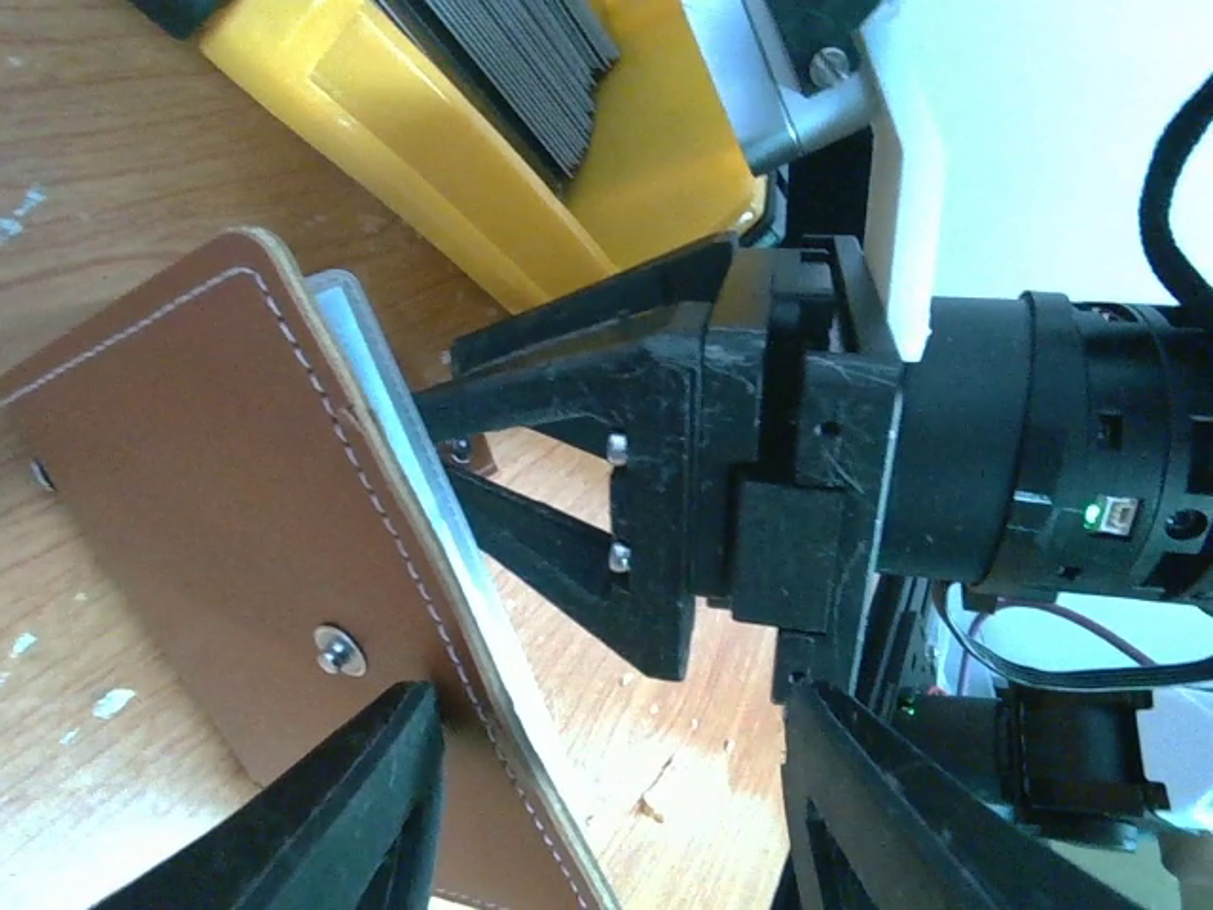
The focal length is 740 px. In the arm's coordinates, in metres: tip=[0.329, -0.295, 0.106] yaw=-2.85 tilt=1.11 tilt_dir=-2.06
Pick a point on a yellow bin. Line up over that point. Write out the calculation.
Yellow bin: pixel (664, 181)
Spot straight below the gripper: (228, 698)
Error right in the picture ≈ 0.087 m
Error up in the picture ≈ 0.146 m
Picture right, in the arm's axes = (cos(yaw), sin(yaw)) = (cos(-2.85), sin(-2.85)) = (-0.958, -0.287)
Picture up, in the arm's axes = (-sin(yaw), cos(yaw)) = (0.287, -0.958)
Move = error right × picture right + error up × picture up = 0.087 × (-0.958, -0.287) + 0.146 × (0.287, -0.958) = (-0.041, -0.165) m
Goal = tip + move = (0.329, -0.295) + (-0.041, -0.165) = (0.288, -0.460) m
Distance to move = √((-0.041)² + (-0.165)²) = 0.170 m
Lined up before the move (within 0.02 m)? 0.170 ≥ 0.02, so no
